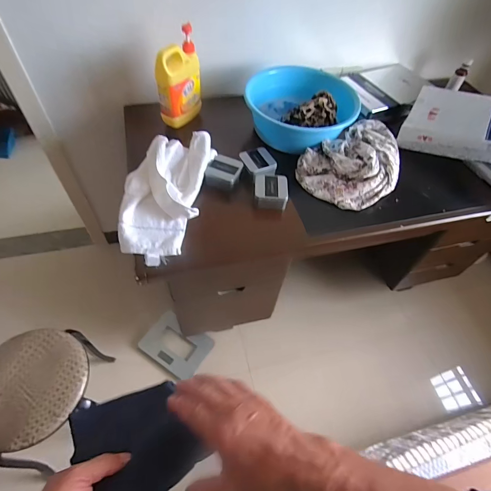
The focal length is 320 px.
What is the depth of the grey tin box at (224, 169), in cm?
88.4
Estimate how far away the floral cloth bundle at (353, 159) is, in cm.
92.5
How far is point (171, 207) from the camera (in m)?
0.778
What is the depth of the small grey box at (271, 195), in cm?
85.3
